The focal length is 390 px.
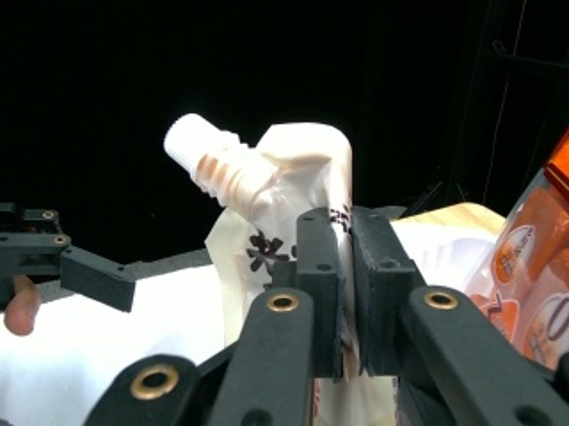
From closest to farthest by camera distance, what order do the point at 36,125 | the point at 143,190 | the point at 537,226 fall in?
the point at 537,226 < the point at 36,125 < the point at 143,190

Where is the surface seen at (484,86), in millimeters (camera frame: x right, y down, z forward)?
(638, -406, 1193)

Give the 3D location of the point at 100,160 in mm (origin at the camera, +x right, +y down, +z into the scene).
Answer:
(-477, -136, 1031)

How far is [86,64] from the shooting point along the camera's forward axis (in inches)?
36.05

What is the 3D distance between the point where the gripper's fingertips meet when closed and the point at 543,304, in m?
0.11

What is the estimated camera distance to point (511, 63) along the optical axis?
108.3 centimetres

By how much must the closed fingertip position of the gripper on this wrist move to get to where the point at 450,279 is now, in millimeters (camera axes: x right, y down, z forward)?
(103, 41, 157)

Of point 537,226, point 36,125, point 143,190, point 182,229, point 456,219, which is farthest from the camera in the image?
point 182,229

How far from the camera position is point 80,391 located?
0.868 feet

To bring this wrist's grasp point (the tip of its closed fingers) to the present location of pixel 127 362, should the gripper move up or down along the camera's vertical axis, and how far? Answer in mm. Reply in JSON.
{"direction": "down", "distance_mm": 102}

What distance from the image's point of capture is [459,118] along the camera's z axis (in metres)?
1.25

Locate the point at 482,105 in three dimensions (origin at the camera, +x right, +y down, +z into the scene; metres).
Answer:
(0.651, -0.353, 1.228)

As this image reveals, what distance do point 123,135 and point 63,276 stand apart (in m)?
0.90

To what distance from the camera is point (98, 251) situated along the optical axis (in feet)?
3.78

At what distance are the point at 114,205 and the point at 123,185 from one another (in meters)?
0.07

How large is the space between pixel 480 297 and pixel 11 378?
1.027 ft

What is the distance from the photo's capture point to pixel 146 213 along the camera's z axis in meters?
1.15

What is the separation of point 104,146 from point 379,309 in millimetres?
1075

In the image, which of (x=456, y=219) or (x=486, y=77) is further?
(x=486, y=77)

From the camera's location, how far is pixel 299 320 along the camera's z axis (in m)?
0.06

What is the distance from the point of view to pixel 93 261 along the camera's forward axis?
0.666ft

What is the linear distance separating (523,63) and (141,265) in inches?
50.19

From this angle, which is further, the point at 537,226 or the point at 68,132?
the point at 68,132

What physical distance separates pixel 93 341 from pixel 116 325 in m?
0.02

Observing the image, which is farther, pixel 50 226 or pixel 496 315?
pixel 50 226

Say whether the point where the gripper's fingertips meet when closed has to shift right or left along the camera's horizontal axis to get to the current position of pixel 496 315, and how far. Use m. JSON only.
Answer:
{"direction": "right", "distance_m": 0.096}

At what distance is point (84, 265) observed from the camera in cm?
19.9
